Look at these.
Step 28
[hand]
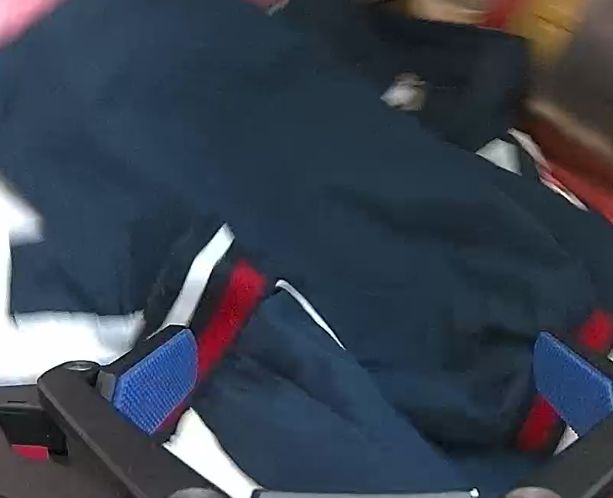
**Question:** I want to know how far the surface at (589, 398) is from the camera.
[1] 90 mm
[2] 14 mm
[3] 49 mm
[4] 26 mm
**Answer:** 1

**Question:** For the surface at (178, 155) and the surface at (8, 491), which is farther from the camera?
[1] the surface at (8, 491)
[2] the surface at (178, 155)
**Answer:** 2

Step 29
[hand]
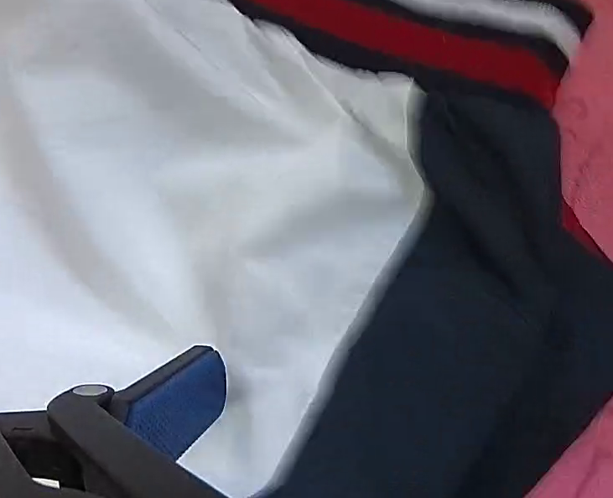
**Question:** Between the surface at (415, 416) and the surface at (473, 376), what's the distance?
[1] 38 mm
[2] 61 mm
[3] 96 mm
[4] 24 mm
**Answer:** 4

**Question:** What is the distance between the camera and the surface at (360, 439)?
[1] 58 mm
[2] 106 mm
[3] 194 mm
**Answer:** 3

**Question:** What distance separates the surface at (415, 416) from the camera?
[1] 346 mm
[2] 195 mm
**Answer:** 2

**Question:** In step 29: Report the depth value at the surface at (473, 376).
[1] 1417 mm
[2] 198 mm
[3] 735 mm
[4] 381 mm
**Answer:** 2

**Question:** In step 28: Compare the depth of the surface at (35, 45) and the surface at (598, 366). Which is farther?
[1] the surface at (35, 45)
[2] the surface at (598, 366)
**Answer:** 1

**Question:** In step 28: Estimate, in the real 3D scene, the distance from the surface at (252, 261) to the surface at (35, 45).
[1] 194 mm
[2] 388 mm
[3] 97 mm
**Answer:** 1

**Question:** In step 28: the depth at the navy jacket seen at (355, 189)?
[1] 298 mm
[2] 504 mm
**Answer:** 1

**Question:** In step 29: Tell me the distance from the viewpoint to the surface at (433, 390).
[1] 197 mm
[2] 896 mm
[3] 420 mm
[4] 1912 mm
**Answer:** 1

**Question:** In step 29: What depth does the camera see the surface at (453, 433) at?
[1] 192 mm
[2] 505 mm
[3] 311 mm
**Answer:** 1

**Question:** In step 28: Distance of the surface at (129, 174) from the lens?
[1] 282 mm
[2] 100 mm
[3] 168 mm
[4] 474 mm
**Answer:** 1

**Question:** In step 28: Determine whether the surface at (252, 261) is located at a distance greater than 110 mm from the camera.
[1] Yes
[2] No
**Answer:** 1

